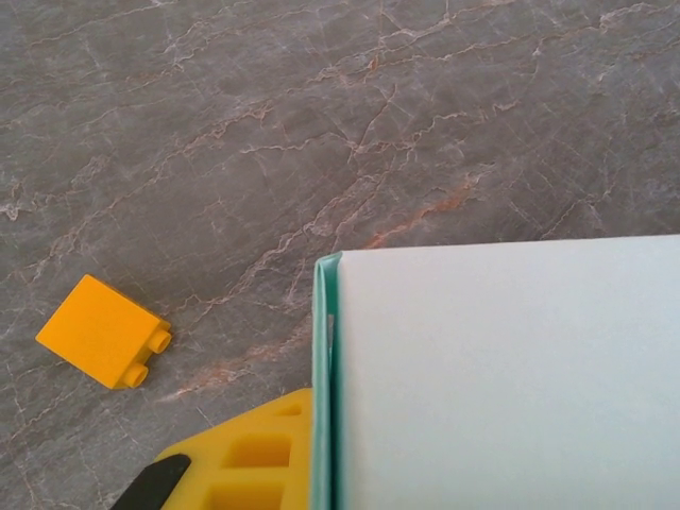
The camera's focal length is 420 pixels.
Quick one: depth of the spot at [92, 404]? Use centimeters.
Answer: 17.3 centimeters
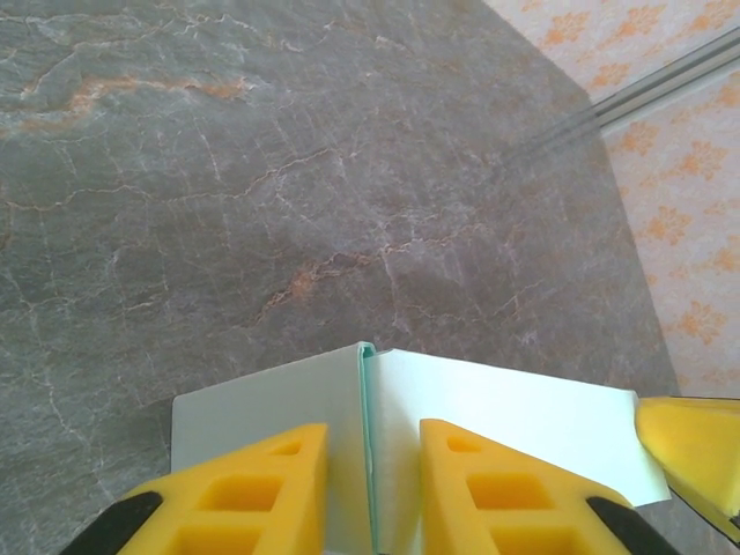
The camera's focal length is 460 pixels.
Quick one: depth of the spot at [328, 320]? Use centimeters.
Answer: 22.0 centimeters
